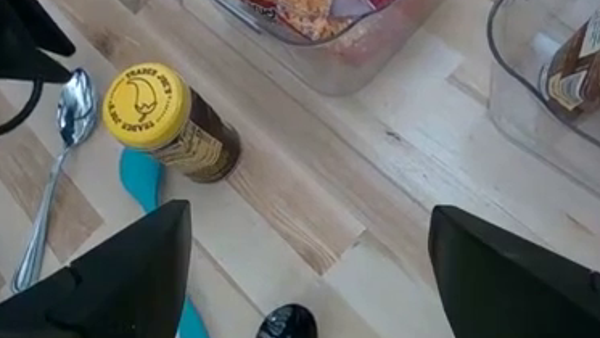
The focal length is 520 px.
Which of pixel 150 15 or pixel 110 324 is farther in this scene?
pixel 150 15

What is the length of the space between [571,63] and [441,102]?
0.272ft

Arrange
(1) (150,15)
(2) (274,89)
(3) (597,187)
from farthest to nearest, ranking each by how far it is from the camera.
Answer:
(1) (150,15) → (2) (274,89) → (3) (597,187)

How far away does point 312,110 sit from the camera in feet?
1.239

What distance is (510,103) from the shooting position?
34.9 cm

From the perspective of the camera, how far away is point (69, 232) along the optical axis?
395 millimetres

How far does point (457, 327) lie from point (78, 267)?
6.3 centimetres

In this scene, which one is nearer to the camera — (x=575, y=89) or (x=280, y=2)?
(x=575, y=89)

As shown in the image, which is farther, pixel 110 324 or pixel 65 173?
pixel 65 173

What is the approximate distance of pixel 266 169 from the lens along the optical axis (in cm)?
37.4

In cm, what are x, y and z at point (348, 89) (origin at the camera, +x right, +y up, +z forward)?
(3.4, 5.7, 37.1)

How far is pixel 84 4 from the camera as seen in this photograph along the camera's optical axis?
44.7 cm

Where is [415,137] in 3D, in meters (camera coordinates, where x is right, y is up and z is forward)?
(0.077, 0.021, 0.357)

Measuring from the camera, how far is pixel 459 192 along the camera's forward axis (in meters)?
0.343

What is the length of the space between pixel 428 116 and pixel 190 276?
0.197 meters

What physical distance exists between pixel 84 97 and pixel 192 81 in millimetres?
89

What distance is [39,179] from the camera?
0.414 m

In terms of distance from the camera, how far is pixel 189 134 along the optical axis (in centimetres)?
30.3

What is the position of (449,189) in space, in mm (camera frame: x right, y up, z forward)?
(95, -12, 345)

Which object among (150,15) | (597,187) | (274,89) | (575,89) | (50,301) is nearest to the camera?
(50,301)

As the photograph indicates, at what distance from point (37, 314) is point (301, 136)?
31.9cm

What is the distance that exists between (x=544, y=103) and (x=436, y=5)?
0.101 m

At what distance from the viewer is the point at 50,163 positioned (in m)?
0.415
